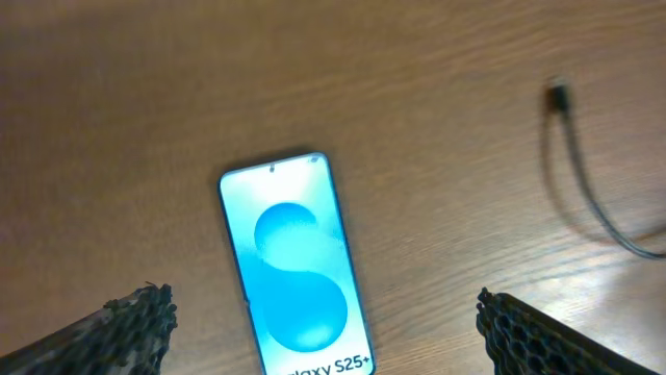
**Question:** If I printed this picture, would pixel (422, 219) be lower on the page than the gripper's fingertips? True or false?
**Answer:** False.

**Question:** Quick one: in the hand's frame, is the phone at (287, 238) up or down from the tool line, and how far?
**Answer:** Down 5.6 cm.

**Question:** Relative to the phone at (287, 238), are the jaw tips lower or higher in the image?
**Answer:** Lower.

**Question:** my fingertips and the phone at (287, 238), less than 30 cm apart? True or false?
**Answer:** True.

